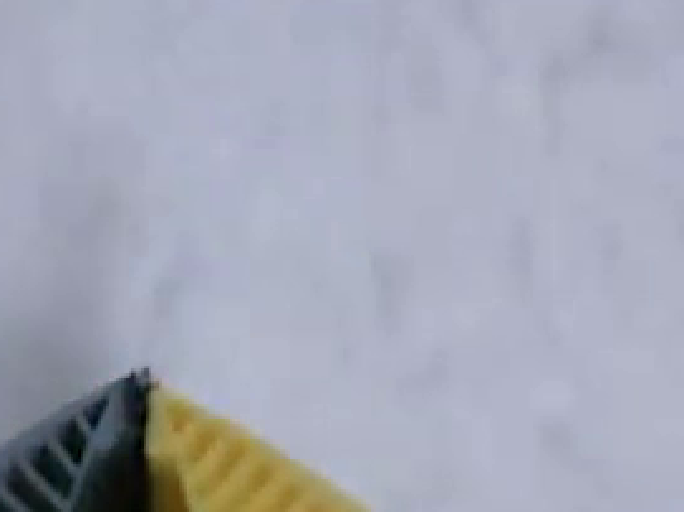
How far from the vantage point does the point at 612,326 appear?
0.138 meters

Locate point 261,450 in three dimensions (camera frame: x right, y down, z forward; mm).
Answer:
(-8, 20, 115)

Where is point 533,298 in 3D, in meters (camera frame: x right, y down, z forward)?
(0.022, 0.005, 0.138)

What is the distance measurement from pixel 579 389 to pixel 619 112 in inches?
1.32

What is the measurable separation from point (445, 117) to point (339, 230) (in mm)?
19

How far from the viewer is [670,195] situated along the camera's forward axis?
0.140 metres

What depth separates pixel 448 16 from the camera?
0.142 metres

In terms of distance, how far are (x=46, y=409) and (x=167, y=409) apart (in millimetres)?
21

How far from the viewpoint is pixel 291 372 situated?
135 millimetres

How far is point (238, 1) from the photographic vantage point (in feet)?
0.461

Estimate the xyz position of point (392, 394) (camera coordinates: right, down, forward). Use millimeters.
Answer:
(6, 16, 136)

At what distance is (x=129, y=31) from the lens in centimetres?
13.9

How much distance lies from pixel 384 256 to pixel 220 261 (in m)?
0.020

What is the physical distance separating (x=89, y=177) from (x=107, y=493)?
43 mm

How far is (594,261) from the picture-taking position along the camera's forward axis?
0.139 meters

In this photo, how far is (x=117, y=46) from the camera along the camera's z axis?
13.9cm

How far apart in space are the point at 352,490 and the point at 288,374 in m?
0.015

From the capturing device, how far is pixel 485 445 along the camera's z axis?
0.136m
